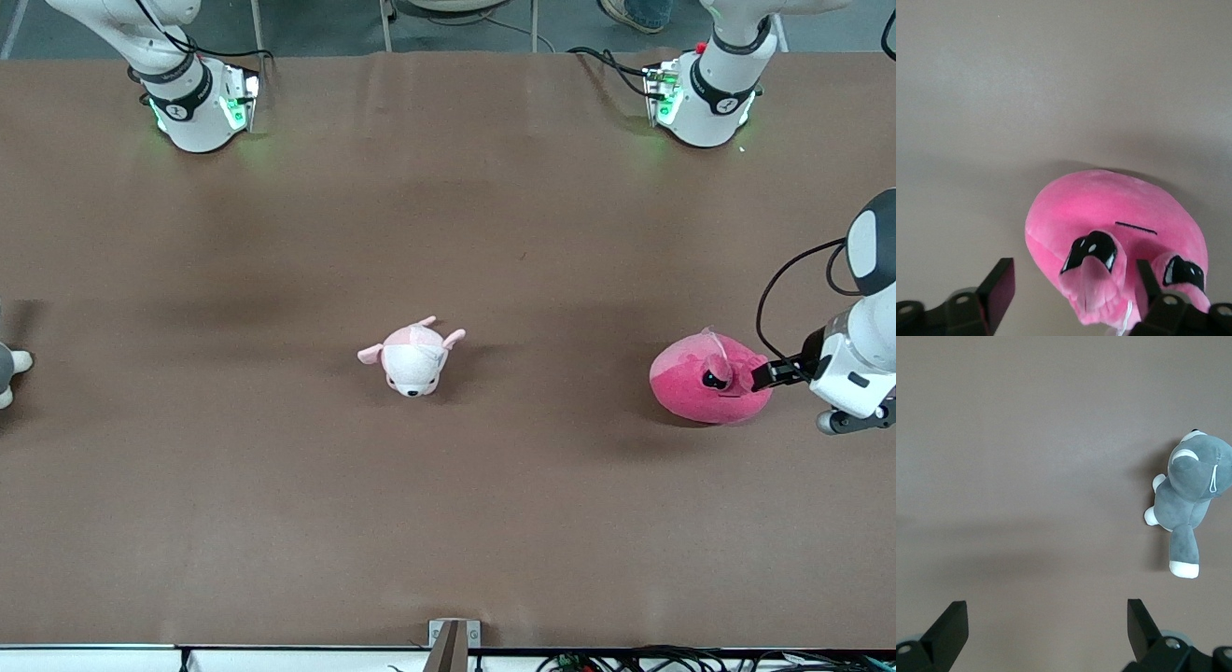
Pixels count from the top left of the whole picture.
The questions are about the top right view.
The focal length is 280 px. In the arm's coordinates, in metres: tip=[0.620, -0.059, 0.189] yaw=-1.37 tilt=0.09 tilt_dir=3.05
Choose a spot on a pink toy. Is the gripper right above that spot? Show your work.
Pink toy: pixel (1104, 216)
Spot straight below the gripper: (1076, 261)
Offset right in the image ≈ 0.020 m
Offset up in the image ≈ 0.016 m
Image right, in the arm's axes = (cos(yaw), sin(yaw)) = (cos(-1.37), sin(-1.37)) = (0.199, -0.980)
Image up, in the arm's axes = (-sin(yaw), cos(yaw)) = (0.980, 0.199)
Move = offset right · image right + offset up · image up = 0.020 · (0.199, -0.980) + 0.016 · (0.980, 0.199) = (0.020, -0.016) m
Goal = tip + move = (0.620, -0.059) + (0.020, -0.016) = (0.640, -0.075) m
Length of the move = √(0.020² + (-0.016)²) = 0.026 m
Lined up (within 0.02 m)? 0.026 ≥ 0.02, so no
